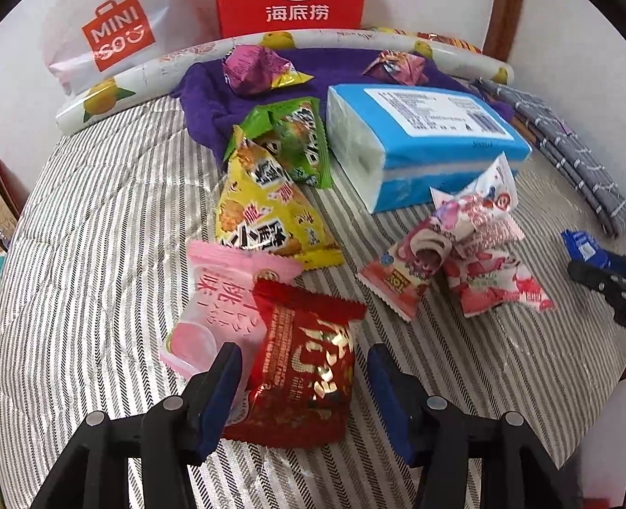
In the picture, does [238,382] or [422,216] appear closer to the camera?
[238,382]

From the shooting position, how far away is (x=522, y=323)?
144 mm

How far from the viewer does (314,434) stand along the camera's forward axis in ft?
0.327

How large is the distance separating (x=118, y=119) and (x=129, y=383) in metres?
0.347

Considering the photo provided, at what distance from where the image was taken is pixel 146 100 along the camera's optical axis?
11.60 inches

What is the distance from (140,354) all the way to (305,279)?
0.102 meters

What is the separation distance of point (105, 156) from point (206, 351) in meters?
0.270

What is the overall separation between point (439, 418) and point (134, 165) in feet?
0.951

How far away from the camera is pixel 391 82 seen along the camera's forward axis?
319 mm

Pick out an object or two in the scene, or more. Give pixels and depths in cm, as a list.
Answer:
- yellow packet (264, 217): 13.6 cm
- striped table (97, 235): 16.8 cm
- blue tissue pack (418, 140): 14.5 cm
- pink packet (210, 307): 10.8 cm
- red packet (305, 366): 9.9 cm

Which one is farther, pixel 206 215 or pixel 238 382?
pixel 206 215

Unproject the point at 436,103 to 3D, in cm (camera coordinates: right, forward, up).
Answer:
(9.4, 17.5, 11.7)

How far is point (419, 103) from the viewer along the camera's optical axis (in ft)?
0.558

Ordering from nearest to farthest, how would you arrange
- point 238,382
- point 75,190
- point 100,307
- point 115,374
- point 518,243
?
point 238,382
point 115,374
point 100,307
point 518,243
point 75,190

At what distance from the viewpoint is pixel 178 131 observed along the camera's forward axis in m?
0.247

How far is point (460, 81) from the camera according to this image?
408 millimetres

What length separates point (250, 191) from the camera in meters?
0.133

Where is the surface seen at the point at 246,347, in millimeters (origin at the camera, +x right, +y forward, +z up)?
(-26, 104, -36)
